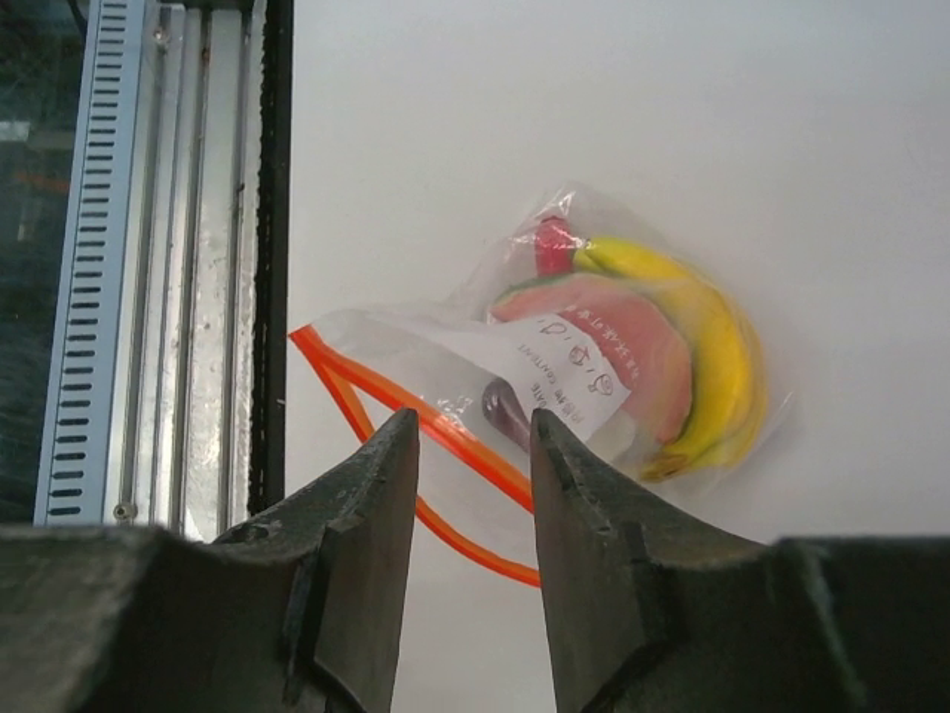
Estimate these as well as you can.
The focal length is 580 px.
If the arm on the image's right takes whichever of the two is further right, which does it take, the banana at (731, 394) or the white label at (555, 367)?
The banana.

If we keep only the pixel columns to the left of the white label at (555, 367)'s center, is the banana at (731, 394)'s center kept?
No.

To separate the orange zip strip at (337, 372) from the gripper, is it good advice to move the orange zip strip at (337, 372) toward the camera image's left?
Yes.

